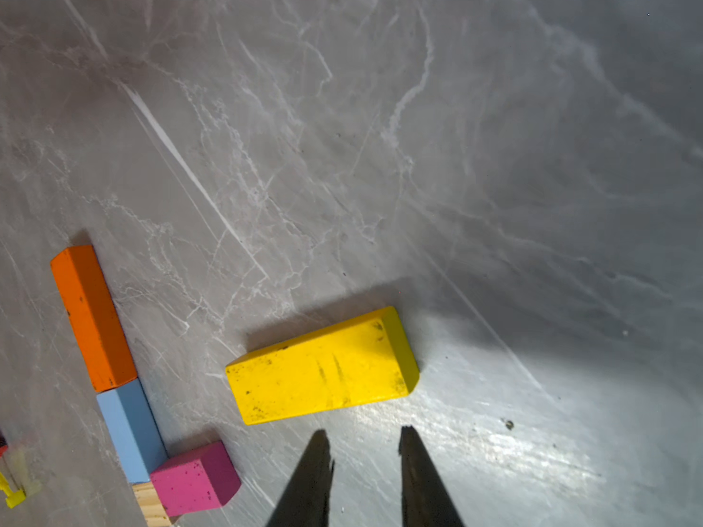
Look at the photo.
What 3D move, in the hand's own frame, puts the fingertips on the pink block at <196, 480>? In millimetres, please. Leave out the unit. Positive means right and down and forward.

(-97, 96, 48)

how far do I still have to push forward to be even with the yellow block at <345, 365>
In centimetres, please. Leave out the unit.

3.2

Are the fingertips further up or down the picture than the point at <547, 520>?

Up

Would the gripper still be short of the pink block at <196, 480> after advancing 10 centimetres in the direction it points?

No

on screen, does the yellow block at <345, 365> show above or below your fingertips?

Above

